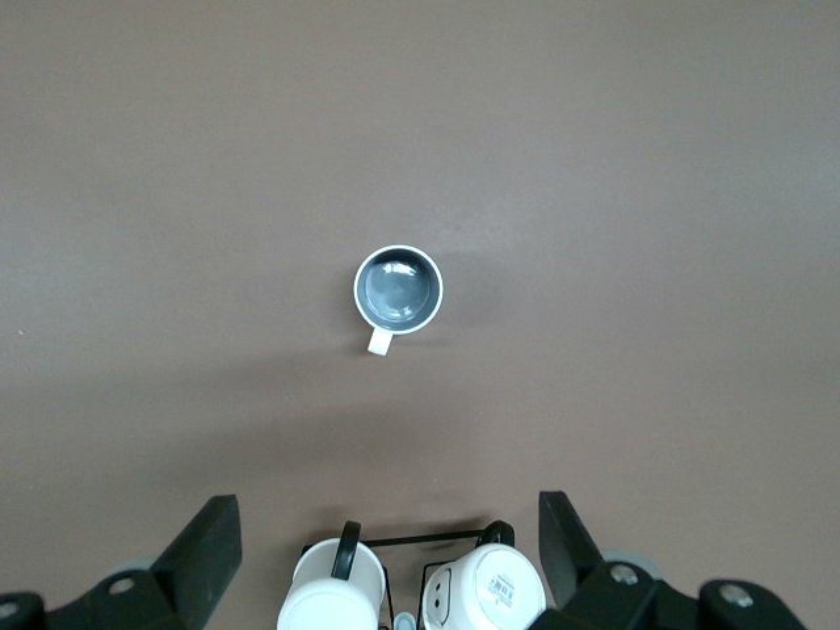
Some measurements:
Estimate the straight-line distance from the gripper tips to the cup at x=336, y=591. Reply in plain English.
Answer: Distance from the fingertips to the cup at x=336, y=591: 32.5 cm.
